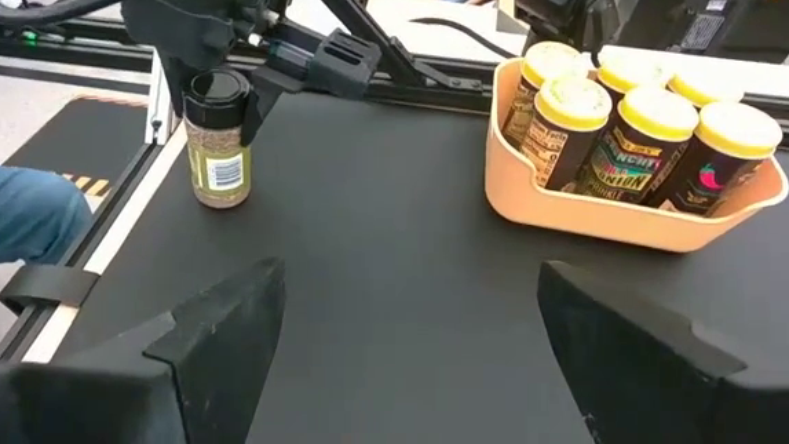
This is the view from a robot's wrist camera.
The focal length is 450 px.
> If I slice the image with a vertical cut through the gripper, which piece, left or right, would not contain the yellow lid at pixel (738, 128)?
left
> If the dark-lidded jar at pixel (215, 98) were mistakenly moved to exactly where the yellow lid is, would it shift to the right or left?
right
> Which edge of the dark-lidded jar, right or left as the camera sees it, should a person grab to hold it at the end farthest from the gripper?
left
